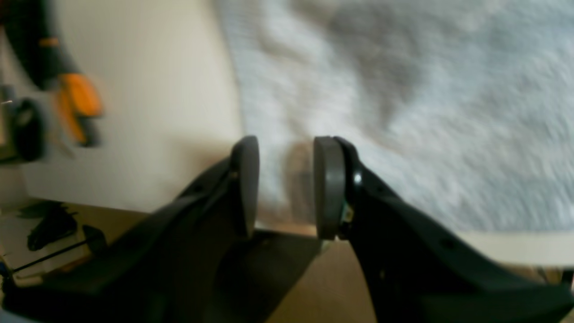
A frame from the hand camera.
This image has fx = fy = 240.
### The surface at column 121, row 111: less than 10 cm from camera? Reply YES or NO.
NO

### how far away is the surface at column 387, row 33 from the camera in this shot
About 11.0 cm

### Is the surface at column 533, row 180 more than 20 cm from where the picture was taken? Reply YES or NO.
NO

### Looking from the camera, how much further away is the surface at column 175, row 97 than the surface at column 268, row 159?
About 3.4 cm

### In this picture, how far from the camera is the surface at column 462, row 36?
About 9.9 cm

